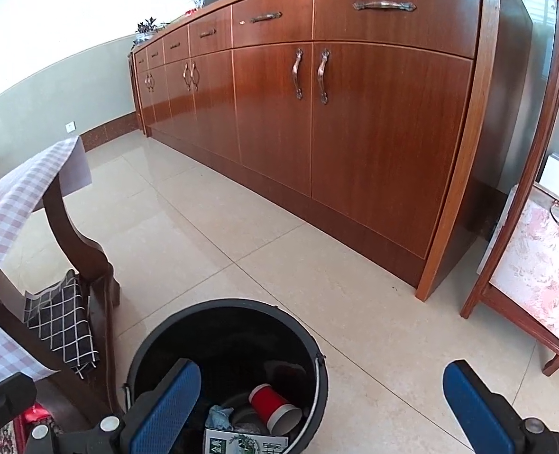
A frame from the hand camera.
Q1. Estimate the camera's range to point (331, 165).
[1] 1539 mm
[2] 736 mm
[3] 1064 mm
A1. 2

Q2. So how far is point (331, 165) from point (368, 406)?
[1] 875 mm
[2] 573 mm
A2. 2

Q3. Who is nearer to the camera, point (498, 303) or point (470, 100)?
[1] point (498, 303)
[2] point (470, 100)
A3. 2

